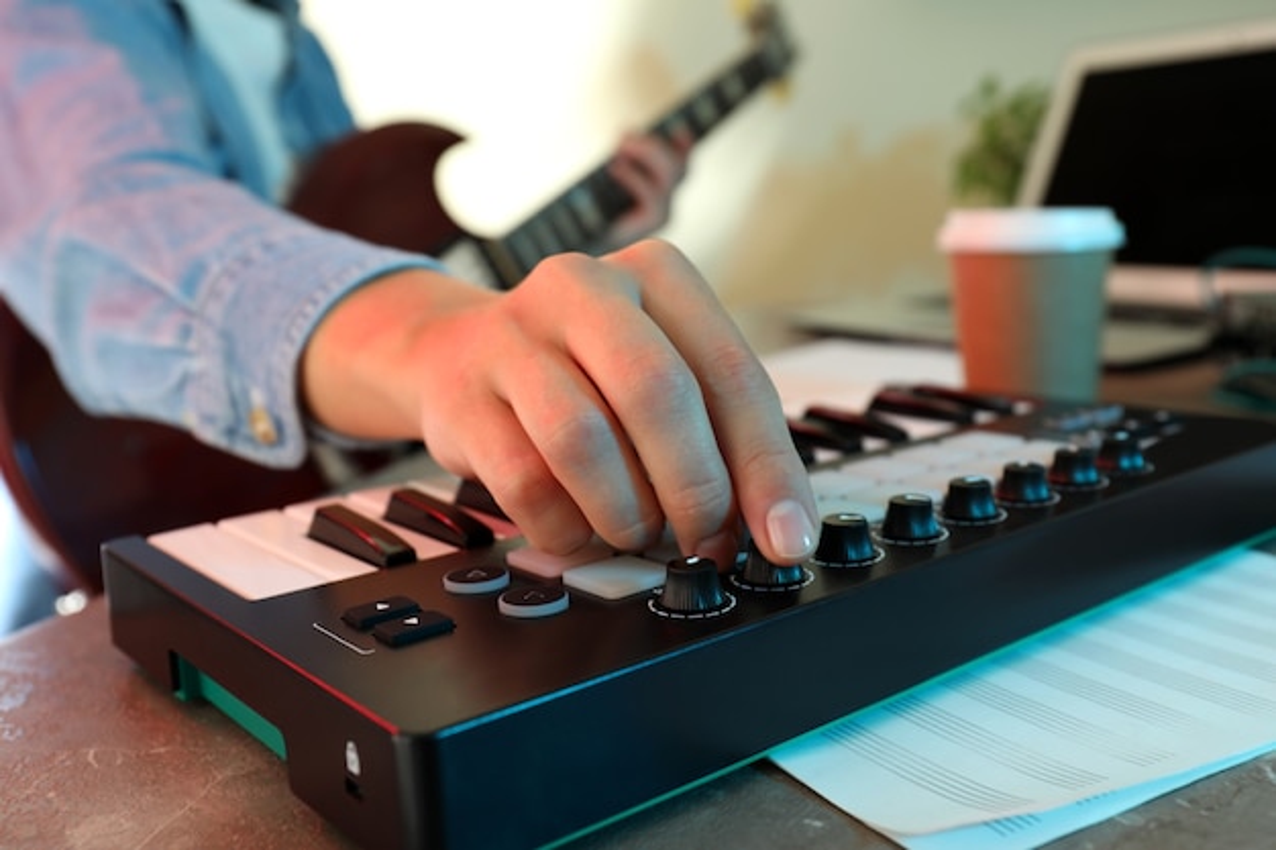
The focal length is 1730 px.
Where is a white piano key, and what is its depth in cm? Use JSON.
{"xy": [235, 561], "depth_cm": 54.1}
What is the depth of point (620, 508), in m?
0.51
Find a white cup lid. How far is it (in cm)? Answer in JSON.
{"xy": [1032, 229], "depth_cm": 81.6}
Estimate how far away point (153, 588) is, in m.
0.53
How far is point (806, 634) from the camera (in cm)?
46.9
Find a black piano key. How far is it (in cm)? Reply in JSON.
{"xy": [359, 537], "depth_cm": 55.0}
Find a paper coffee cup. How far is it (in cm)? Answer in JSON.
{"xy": [1030, 296], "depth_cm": 83.3}
